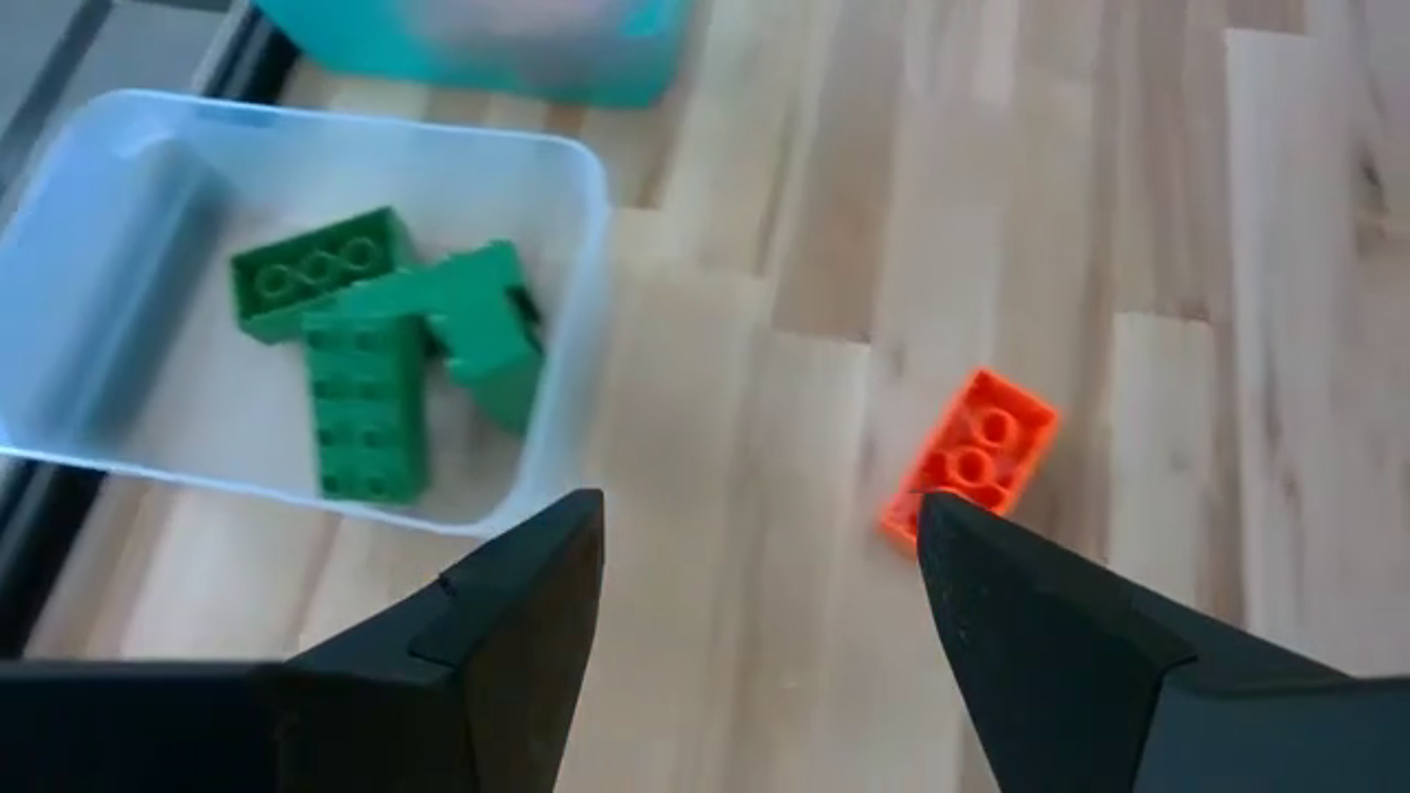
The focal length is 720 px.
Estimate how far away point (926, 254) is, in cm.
27.6
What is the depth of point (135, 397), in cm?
26.8
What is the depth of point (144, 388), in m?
0.27
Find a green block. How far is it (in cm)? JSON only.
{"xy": [291, 274], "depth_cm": 26.3}
